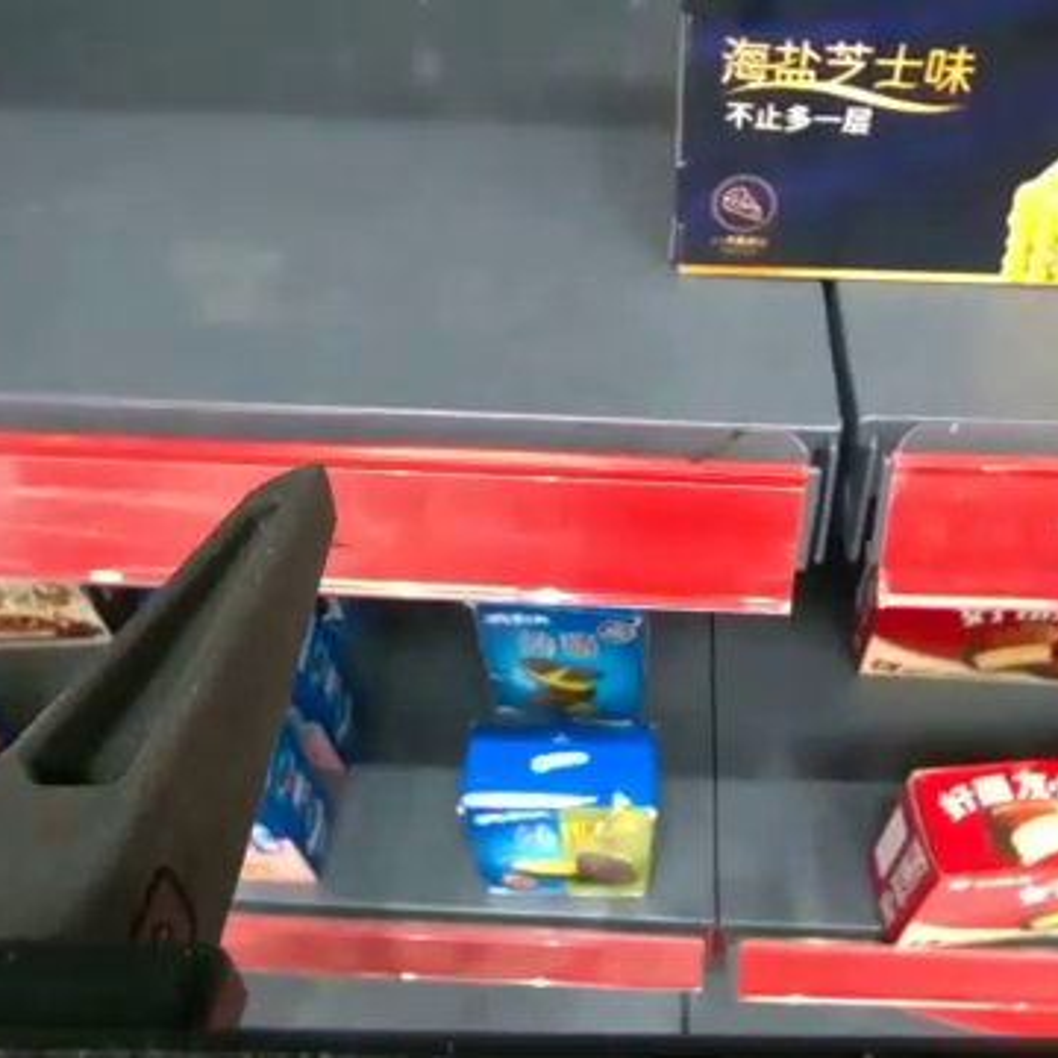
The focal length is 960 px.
With col = int(2 * x / width), which index would the wafer box at <1000, 142> get, column 0 or column 1?
Answer:
Column 1
Would a gripper entering from the left border of the photo reach the wafer box at <1000, 142> sooner than one entering from the right border?
Answer:
No
